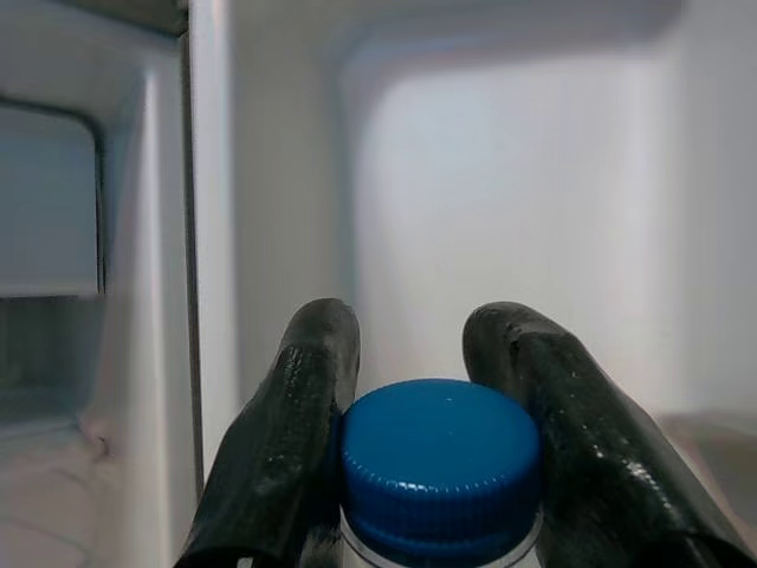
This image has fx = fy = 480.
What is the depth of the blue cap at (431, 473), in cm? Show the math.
True size ≈ 2.5 cm
Edges: (343, 473), (539, 473)
Size in pixels = 539 − 343 = 196 px
Depth = focal length × true size / size in pixels = 480 × 2.5 / 196 = 6.1 cm
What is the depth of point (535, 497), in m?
0.062
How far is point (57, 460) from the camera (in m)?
0.268
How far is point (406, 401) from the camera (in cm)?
6.9
